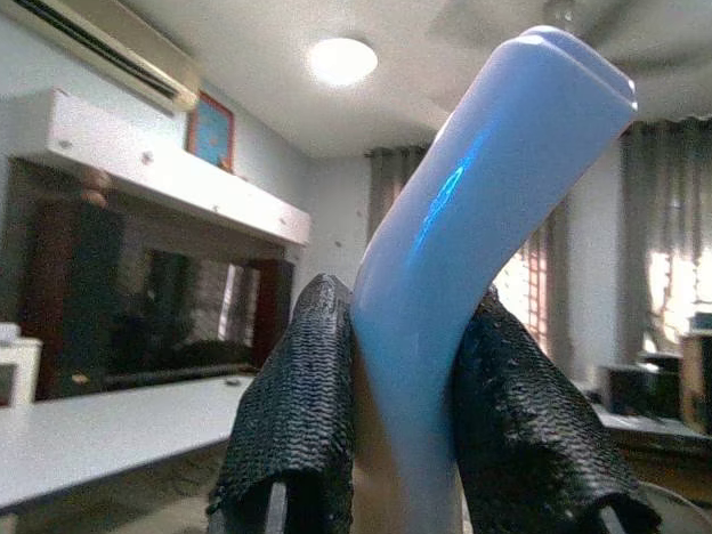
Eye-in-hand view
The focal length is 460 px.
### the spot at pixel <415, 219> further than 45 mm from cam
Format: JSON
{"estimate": true}

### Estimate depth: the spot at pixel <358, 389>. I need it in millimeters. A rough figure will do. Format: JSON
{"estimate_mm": 81}

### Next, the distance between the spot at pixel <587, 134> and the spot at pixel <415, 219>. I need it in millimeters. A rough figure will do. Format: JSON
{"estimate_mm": 31}

